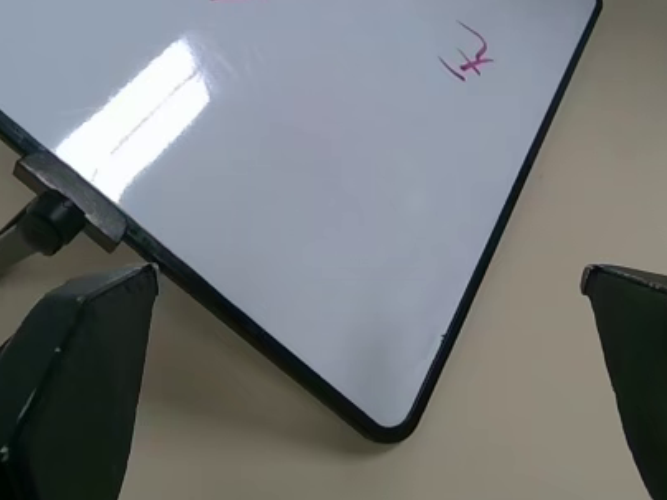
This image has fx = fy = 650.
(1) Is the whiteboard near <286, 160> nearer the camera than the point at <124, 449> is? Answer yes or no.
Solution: No.
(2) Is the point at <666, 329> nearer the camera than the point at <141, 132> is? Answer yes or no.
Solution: Yes.
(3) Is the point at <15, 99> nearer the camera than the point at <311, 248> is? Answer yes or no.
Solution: Yes.
